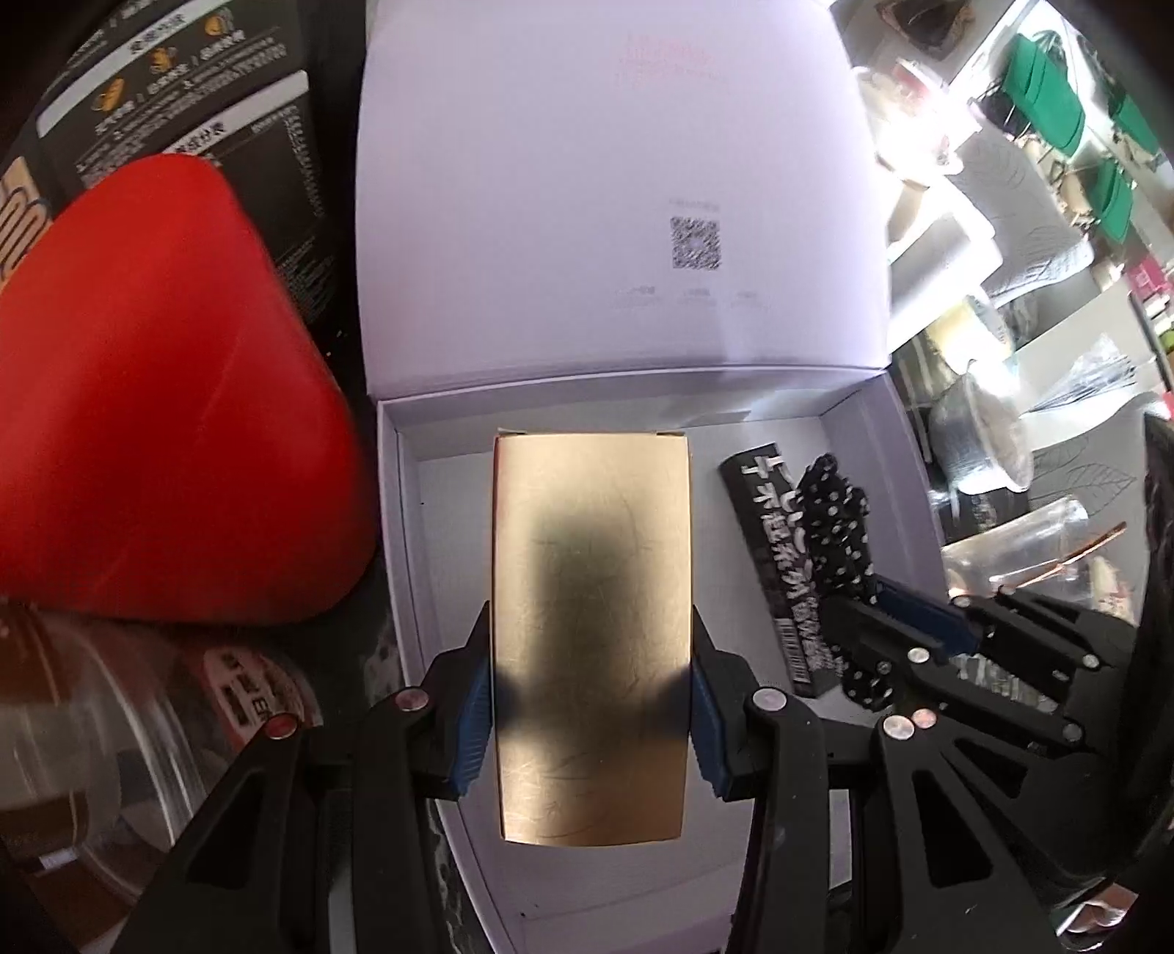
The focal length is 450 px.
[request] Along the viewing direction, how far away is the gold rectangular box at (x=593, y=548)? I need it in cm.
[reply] 9.5 cm
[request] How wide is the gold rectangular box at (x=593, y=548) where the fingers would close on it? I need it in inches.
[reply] 1.7 in
